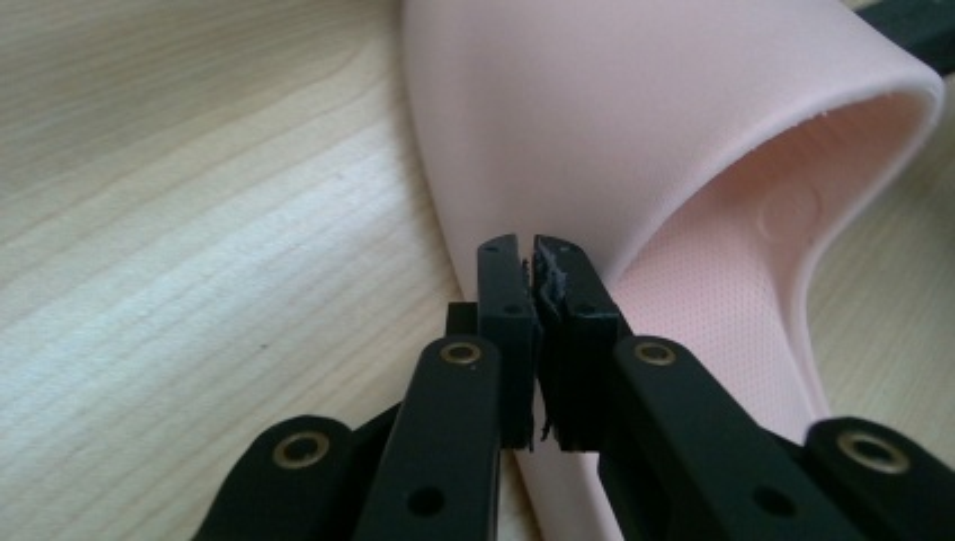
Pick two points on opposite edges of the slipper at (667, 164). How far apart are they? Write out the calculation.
True span ≈ 14.5 cm
Endpoints: (405, 66), (840, 230)
Span in pixels = √((840 − 405)² + (230 − 66)²) = 465 px
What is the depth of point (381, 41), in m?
0.151
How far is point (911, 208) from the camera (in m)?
0.221
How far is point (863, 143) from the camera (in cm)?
12.0
